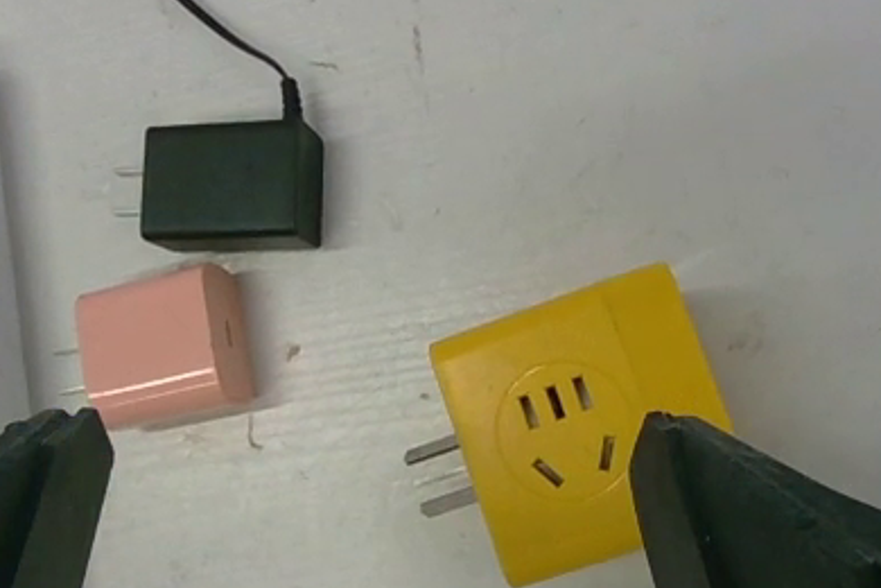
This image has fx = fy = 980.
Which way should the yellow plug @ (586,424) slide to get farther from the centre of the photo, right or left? right
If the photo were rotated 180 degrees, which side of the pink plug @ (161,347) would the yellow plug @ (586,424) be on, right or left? left
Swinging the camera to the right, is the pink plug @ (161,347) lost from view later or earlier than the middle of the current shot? earlier
